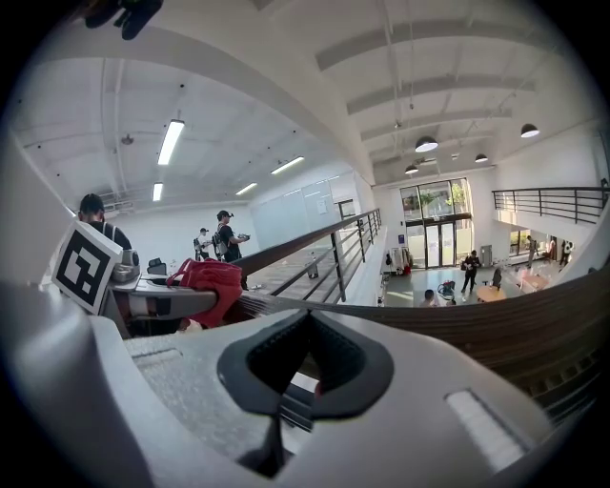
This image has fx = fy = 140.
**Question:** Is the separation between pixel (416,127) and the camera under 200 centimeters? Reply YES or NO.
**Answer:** NO

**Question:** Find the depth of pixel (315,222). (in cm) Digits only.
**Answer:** 503

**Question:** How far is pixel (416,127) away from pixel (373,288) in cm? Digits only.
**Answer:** 474

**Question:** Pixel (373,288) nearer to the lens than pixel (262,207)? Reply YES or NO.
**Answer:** YES

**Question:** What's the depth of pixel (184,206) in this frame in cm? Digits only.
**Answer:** 427

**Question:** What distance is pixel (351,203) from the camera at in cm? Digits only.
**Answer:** 753

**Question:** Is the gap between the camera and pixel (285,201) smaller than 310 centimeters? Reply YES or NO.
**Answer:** NO

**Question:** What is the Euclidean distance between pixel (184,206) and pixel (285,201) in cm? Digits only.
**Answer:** 389

